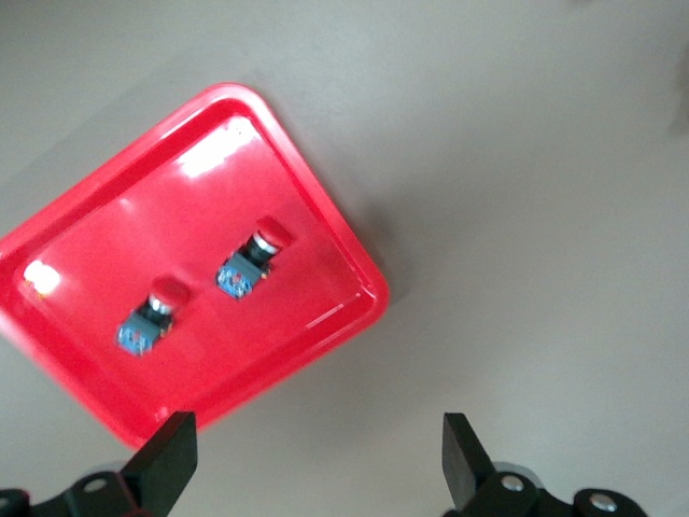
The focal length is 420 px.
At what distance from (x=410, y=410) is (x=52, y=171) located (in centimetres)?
45.3

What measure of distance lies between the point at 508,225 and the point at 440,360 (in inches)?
6.66

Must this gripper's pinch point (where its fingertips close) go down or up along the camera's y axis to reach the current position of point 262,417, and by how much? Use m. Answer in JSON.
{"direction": "down", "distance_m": 0.119}

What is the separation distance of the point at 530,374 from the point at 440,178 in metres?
0.261

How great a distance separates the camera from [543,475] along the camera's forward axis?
54.2 cm

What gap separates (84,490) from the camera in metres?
0.101

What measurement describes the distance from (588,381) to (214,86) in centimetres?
51.9

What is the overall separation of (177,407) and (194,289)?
147mm

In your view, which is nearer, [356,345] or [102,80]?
[102,80]

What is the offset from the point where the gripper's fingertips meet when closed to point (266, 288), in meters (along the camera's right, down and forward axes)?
(-0.075, -0.036, 0.273)

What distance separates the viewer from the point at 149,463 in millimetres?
115

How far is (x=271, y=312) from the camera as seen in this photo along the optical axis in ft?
1.466

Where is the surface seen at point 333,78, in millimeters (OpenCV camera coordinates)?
(-13, -168, 377)

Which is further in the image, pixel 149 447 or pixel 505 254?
pixel 505 254

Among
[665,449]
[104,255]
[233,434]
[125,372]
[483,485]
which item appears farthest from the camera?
[665,449]

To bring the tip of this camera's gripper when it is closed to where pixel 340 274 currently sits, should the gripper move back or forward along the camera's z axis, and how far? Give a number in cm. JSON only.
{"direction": "forward", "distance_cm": 27.3}

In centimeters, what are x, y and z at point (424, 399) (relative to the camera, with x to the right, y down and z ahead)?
(9.1, 16.1, 49.5)

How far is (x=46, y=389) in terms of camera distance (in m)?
0.462

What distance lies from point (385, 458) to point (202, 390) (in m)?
0.238

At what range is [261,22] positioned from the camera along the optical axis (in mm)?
359

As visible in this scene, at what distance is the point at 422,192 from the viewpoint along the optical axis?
0.417m

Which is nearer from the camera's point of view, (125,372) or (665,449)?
(125,372)

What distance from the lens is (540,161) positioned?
1.361ft

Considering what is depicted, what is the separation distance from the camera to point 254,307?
1.455 feet

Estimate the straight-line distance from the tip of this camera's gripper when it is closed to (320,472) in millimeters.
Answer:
407

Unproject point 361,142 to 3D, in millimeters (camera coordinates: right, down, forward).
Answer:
(13, -115, 397)

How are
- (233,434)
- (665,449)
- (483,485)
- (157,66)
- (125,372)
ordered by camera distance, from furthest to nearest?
(665,449)
(233,434)
(125,372)
(157,66)
(483,485)
